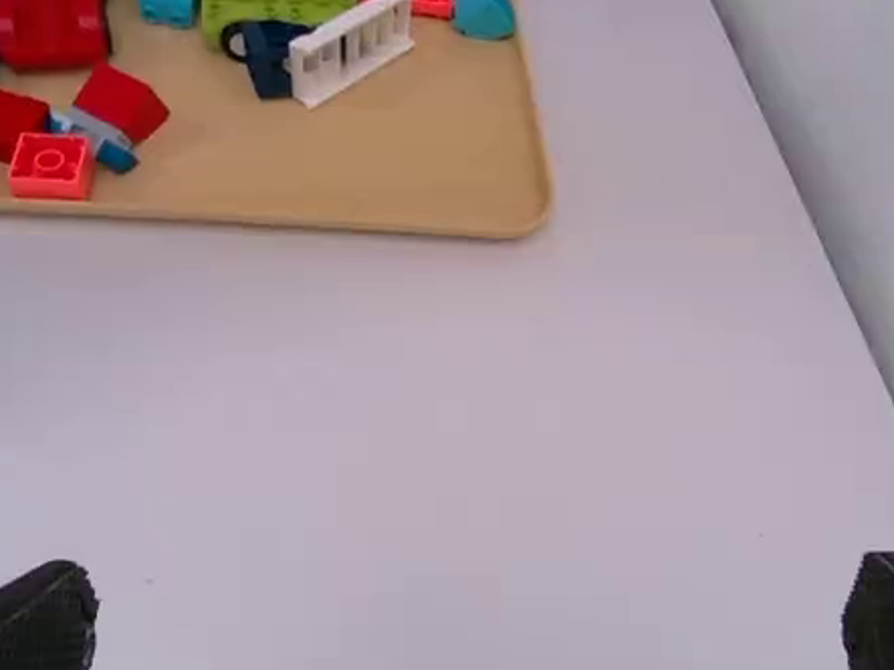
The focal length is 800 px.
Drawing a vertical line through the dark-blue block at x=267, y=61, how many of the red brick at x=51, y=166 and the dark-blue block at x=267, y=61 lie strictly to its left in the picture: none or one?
one
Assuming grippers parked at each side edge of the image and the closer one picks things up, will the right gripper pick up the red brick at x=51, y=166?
no
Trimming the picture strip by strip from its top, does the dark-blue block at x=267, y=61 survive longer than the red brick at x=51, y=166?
no
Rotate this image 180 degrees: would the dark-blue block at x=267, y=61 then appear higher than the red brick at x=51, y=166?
no
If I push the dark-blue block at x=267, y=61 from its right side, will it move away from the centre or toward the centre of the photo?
away from the centre
